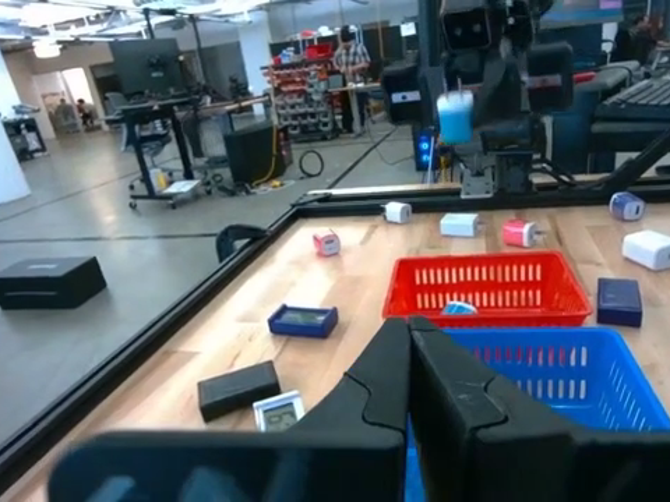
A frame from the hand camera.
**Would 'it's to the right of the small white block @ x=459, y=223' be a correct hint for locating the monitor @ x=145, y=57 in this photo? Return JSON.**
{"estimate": "no"}

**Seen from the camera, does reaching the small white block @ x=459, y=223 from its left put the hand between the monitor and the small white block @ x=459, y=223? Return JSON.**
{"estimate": "yes"}

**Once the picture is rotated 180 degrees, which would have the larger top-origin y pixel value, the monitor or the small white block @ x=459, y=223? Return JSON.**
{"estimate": "the monitor"}

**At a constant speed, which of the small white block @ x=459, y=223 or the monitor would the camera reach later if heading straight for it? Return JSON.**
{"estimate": "the monitor"}

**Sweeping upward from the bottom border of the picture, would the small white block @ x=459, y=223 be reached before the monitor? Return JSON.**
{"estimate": "yes"}

